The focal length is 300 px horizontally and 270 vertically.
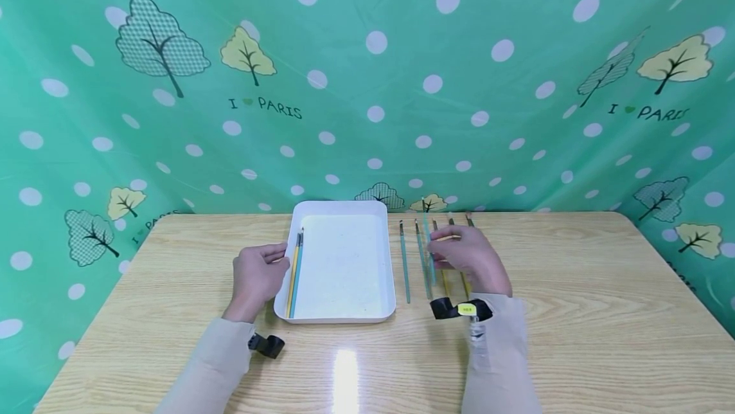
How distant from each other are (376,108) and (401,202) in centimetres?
23.9

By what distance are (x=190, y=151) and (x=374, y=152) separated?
1.028ft

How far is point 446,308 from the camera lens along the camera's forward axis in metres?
0.37

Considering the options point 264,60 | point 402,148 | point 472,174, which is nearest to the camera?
point 264,60

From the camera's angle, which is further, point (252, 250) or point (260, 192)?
point (260, 192)

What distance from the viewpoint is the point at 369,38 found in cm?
37.4

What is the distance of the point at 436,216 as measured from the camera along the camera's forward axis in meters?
0.64

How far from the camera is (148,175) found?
1.863 feet

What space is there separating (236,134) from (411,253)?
384mm

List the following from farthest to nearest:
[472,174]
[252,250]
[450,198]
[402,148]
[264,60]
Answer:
[450,198]
[472,174]
[402,148]
[252,250]
[264,60]

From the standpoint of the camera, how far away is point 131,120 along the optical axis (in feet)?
1.53

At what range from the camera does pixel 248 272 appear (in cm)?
41.5

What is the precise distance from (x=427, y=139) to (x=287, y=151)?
0.783ft

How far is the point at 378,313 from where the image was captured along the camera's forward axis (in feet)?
1.57

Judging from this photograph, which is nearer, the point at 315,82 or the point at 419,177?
the point at 315,82

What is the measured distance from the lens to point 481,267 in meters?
0.37

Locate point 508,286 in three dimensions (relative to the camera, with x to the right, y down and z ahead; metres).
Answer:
(0.175, 0.109, 0.371)

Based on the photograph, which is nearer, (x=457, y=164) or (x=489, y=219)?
(x=457, y=164)

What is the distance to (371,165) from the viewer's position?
52.9 cm

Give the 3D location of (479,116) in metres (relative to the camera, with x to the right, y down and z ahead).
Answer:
(0.167, -0.150, 0.456)

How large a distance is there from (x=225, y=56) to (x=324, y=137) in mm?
177

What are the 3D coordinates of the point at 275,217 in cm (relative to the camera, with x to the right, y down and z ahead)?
(-19.7, 2.6, 63.4)

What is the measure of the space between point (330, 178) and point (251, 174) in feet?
0.48
